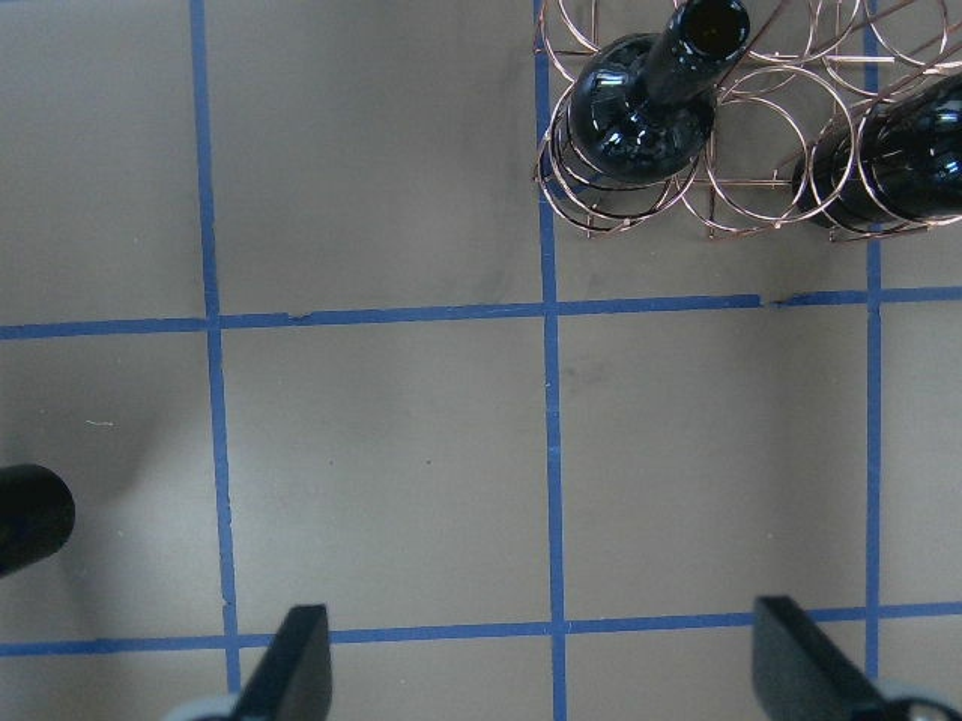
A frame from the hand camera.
offset from gripper axis to the bottle at [642, 96] (inches; use signs: + is left and up)	(-2.3, +6.4)
camera range to the bottle at [642, 96] (inches)	12.2
